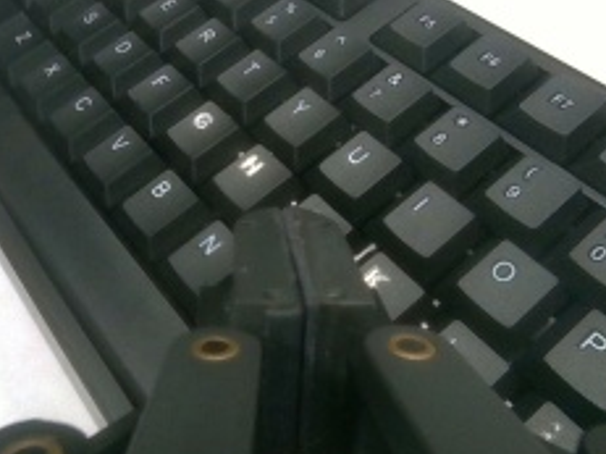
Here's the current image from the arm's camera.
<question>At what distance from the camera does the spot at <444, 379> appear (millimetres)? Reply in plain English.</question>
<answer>The distance between the lens and the spot at <444, 379> is 65 millimetres.</answer>
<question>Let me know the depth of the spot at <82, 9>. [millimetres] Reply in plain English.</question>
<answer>Along the camera's viewing axis, the spot at <82, 9> is 161 millimetres out.</answer>
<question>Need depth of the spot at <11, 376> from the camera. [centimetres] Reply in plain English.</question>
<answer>From where the picture was taken, the spot at <11, 376> is about 12.7 centimetres away.</answer>
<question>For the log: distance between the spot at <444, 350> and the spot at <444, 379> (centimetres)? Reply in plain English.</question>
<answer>Measured point to point, the spot at <444, 350> and the spot at <444, 379> are 0.6 centimetres apart.</answer>
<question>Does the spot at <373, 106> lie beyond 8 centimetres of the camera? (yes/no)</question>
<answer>yes</answer>
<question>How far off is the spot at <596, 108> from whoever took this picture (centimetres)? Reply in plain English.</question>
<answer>From the lens, the spot at <596, 108> is about 12.7 centimetres away.</answer>
